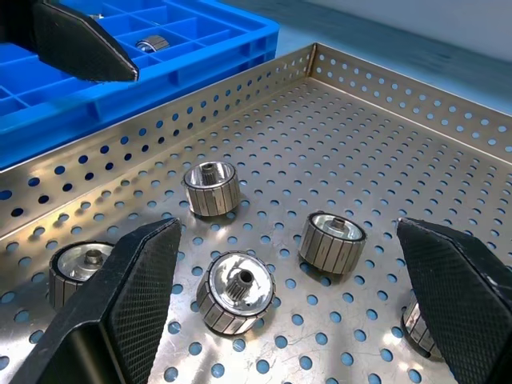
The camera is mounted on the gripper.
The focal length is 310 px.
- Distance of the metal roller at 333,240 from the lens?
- Maybe 17.1 centimetres.
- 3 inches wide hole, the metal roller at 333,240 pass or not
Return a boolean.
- true
